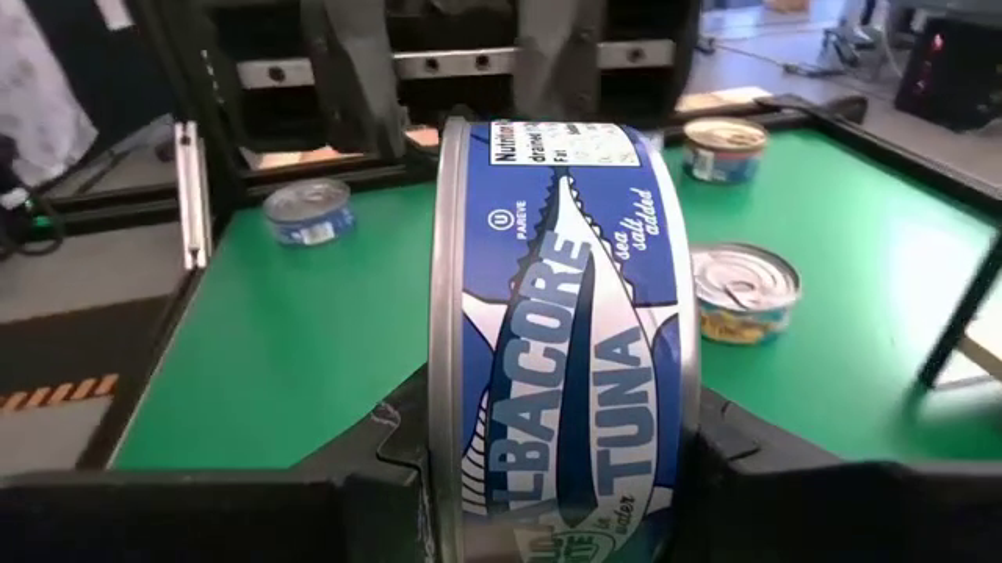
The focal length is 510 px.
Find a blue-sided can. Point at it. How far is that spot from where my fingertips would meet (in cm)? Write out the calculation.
Where the fingertips would meet: pixel (548, 364), depth ≈ 10.9 cm
Blue-sided can: pixel (307, 210), depth ≈ 50.0 cm
Ahead = object depth − fingertip depth = 50.0 − 10.9 = 39.1 cm
Right of the fingertips ≈ -19.9 cm
Down from the fingertips ≈ -8.4 cm
Distance = √(ahead² + right² + down²) = √(39.1² + (-19.9)² + (-8.4)²) = 44.7 cm
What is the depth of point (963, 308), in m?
0.280
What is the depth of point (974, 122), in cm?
247.5
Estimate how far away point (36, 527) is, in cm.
3.4
